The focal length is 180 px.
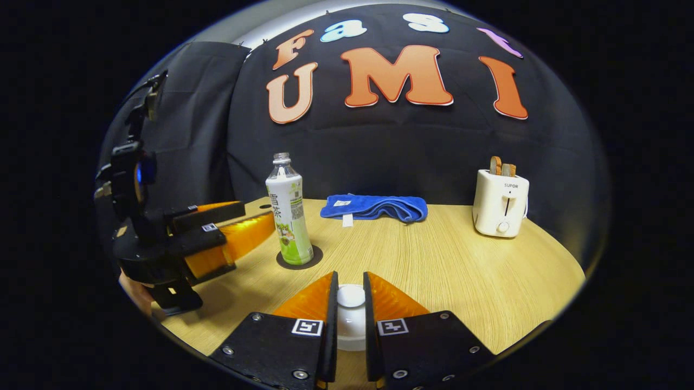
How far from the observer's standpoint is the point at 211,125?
0.622 metres

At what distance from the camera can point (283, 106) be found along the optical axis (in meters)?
0.616

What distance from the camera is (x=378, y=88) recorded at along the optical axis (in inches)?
18.37

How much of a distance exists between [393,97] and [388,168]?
0.280 m

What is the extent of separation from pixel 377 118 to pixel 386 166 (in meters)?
0.190

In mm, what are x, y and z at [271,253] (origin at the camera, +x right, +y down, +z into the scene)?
(-166, 132, 332)

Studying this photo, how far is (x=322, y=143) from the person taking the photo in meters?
0.619

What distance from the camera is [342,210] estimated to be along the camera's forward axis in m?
0.540

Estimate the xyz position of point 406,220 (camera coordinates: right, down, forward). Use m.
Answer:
(0.158, 0.064, 0.449)

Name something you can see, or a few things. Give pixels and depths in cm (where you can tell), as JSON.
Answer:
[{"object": "white teacup lid", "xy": [351, 297], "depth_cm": 10.9}, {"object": "folded blue towel", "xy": [374, 207], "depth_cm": 50.4}, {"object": "cream toaster", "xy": [500, 203]}]

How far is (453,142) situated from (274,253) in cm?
60.8

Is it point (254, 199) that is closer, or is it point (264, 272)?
point (264, 272)

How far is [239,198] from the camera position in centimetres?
88.6

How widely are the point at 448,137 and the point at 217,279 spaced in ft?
2.374

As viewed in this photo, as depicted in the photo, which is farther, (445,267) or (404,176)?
(404,176)

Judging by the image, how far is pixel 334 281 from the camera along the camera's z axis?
0.416 feet

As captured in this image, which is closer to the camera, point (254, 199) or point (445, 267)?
point (445, 267)

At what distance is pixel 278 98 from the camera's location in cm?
60.9
